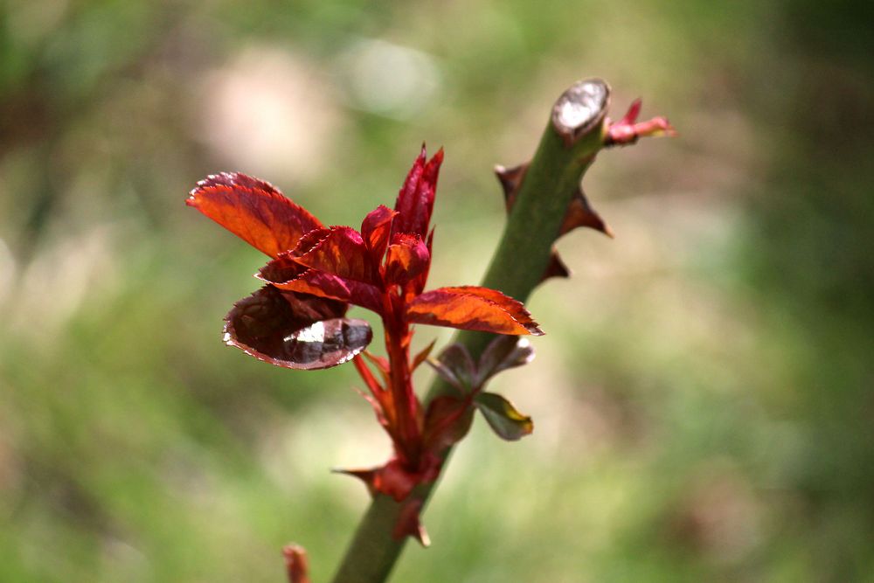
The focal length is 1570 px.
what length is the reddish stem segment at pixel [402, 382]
1 inch

